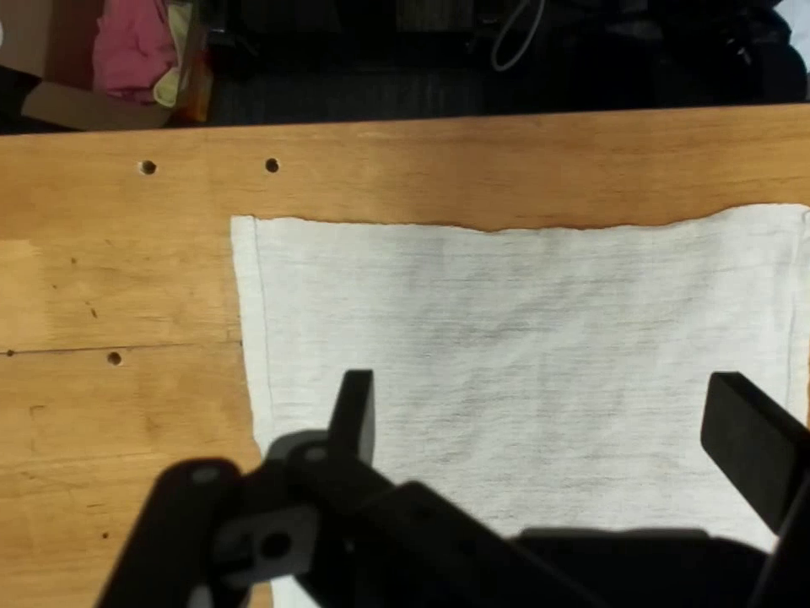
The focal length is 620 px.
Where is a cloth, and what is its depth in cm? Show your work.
Pixel: (541, 339)
Edges: (248, 388), (808, 375)
Apparent size = sqrt((808 - 248)^2 + (388 - 375)^2) = 560 px
Real size ≈ 39.7 cm
Depth = focal length * real size / apparent size = 620 * 39.7 / 560 = 44.0 cm
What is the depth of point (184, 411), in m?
0.43
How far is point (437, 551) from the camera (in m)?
0.08
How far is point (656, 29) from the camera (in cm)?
98.9
